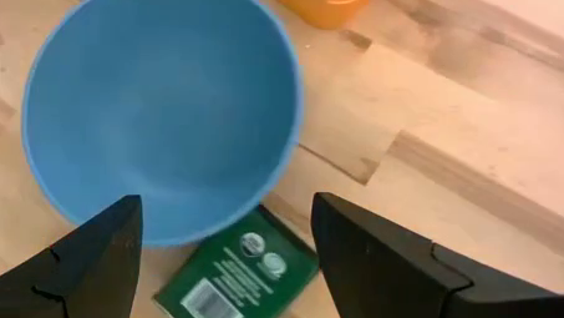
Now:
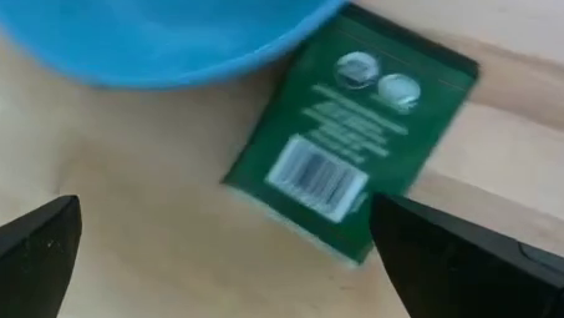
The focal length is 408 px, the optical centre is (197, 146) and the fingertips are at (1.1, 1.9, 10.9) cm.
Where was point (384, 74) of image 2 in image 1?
[267, 251]
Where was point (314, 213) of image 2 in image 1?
out of view
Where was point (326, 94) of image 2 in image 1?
[230, 255]
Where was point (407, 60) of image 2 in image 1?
[282, 246]
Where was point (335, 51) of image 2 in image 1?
[242, 229]
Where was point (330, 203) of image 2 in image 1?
out of view
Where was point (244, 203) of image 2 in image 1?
[163, 315]
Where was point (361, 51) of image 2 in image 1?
[257, 233]
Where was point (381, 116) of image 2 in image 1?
[260, 279]
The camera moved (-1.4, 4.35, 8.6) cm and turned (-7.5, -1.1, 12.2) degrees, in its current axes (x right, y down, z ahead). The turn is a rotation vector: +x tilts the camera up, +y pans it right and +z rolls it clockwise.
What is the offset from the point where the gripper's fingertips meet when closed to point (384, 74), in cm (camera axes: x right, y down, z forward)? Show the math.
Same point in image 1: (267, 251)
Lens distortion: small
Without the rotation = (267, 251) rotated by (7.5, 1.1, -12.2) degrees = (288, 179)
Parallax in y = 179 − 74 = 105 px
Pixels from centre = 179 − 146 = 33 px
Depth = (focal length × move down − pixels from centre × move ahead) / parallax = (408 × 4.35 − 33 × 8.6) / 105 = (1774.8 − 283.8) / 105 = 1491 / 105 = 14.2 cm
Right of the camera = (x − centre x) × depth / focal length = (384 − 197) × 14.2 / 408 = 6.5 cm
Down from the camera = (y − centre y) × depth / focal length = (74 − 146) × 14.2 / 408 = -2.5 cm
Offset = (right, down, depth) − fingertips = (6.5, -2.5, 14.2) − (1.1, 1.9, 10.9) = (5.4, -4.4, 3.3) cm
Between the fingers? no
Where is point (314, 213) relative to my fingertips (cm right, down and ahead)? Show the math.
Same point in image 1: out of view, so can't triangulate
Depth ≈ 14.0 cm
Right of the camera = (x − centre x) × depth / focal length = (314 − 197) × 14.0 / 408 = 4.0 cm
Down from the camera = (y − centre y) × depth / focal length = (213 − 146) × 14.0 / 408 = 2.3 cm
Offset = (right, down, depth) − fingertips = (4.0, 2.3, 14.0) − (1.1, 1.9, 10.9) = (2.9, 0.4, 3.1) cm
Between the fingers? no
